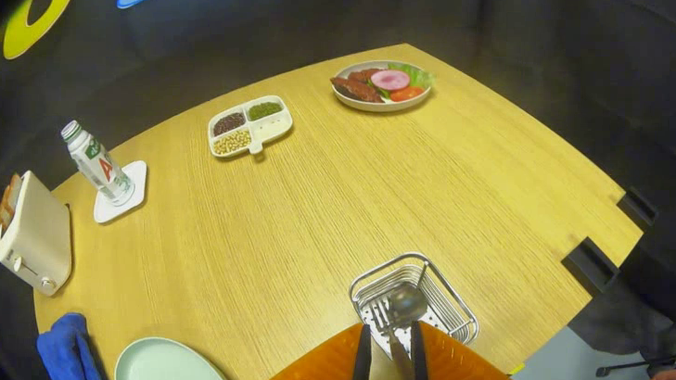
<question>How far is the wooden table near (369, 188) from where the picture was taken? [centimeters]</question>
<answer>41.2cm</answer>
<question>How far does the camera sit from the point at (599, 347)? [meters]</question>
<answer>0.597m</answer>
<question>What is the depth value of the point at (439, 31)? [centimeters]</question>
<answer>73.3cm</answer>
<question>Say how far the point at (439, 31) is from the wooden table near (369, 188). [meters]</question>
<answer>0.673m</answer>
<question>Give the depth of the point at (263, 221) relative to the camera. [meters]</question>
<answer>0.401m</answer>
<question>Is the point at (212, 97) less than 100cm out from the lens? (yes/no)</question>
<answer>Yes</answer>
